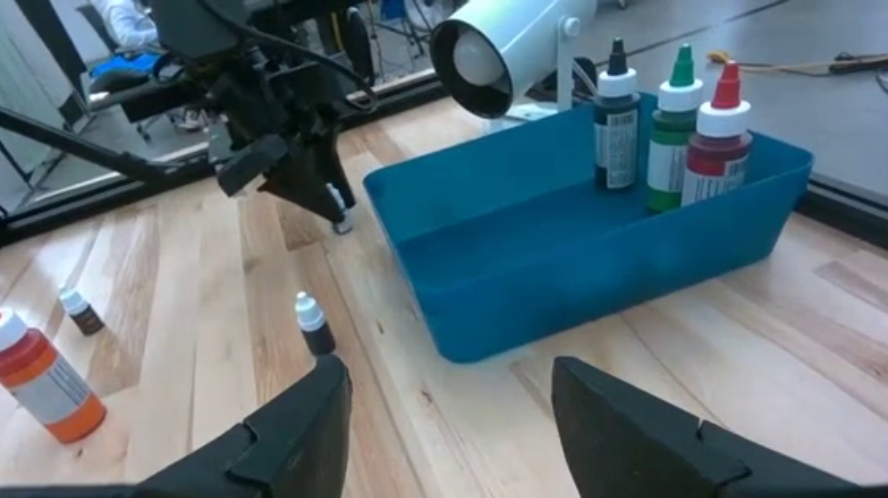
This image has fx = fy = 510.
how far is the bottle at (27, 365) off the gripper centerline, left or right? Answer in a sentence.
Compared with the fingertips, the bottle at (27, 365) sits off to the side by 0.24 m to the left.
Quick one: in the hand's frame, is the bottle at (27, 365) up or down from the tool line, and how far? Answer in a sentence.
The up/down move of the end effector in its own frame that lines it up with the bottle at (27, 365) is 0.10 m down.
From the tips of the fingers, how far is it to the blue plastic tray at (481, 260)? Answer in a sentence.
Measured at the fingertips, my distance to the blue plastic tray is 0.31 m.
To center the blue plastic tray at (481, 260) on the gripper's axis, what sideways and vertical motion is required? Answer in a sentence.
The in-plane displacement from the gripper axis to the blue plastic tray at (481, 260) amounts to 0.05 m to the right and 0.07 m down.
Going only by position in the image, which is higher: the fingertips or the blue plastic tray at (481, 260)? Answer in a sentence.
The blue plastic tray at (481, 260) is higher in the image.
